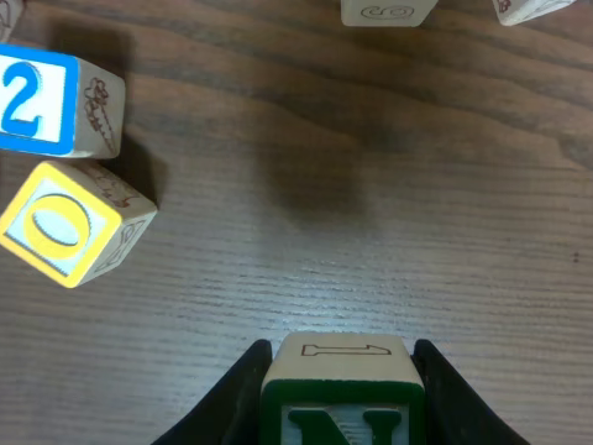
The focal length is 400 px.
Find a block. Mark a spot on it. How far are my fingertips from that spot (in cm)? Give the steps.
Where the fingertips would meet: at (331, 365), depth ≈ 9.5 cm
Block: at (341, 389), depth ≈ 7.1 cm
Ahead = object depth − fingertip depth = 7.1 − 9.5 = -2.4 cm
Right of the fingertips ≈ 0.2 cm
Down from the fingertips ≈ -0.4 cm
Distance = √(ahead² + right² + down²) = √((-2.4)² + 0.2² + (-0.4)²) = 2.4 cm
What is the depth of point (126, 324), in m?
0.16
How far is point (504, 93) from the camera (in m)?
0.16
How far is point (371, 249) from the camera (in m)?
0.16
